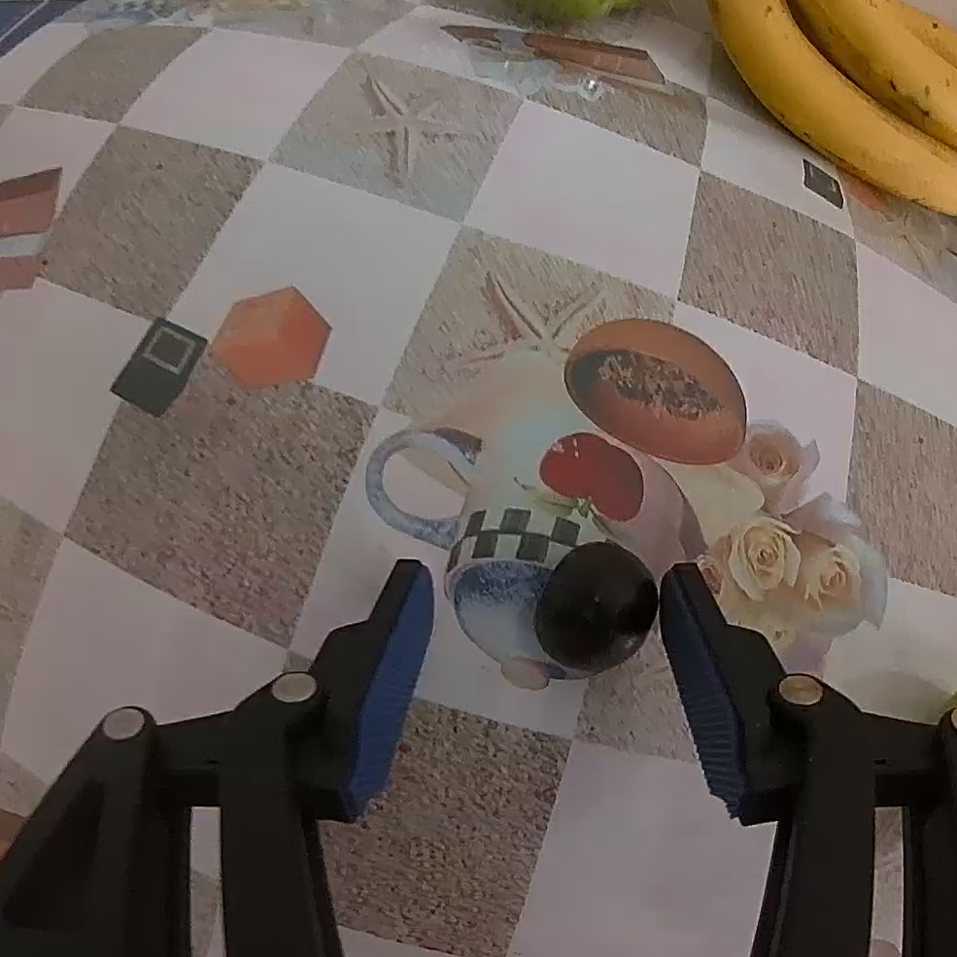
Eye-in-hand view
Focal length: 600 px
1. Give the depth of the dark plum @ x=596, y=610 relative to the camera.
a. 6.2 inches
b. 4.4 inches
b
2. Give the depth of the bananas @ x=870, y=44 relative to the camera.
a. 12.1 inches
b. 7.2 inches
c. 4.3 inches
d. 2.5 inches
b
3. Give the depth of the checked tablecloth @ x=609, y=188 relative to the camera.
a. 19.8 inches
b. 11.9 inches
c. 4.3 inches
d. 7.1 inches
d
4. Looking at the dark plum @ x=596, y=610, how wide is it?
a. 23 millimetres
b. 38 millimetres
a
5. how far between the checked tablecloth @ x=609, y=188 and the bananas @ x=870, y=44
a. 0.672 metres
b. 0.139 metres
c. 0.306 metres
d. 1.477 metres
b
